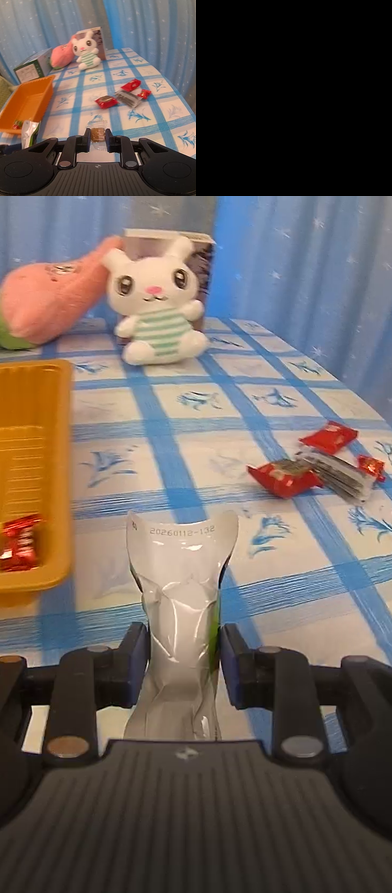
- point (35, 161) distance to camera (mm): 51
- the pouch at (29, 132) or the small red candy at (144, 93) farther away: small red candy
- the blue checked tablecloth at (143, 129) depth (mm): 257
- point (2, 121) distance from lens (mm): 312
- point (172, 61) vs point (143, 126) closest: point (143, 126)
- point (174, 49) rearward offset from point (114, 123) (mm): 351
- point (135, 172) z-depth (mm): 47
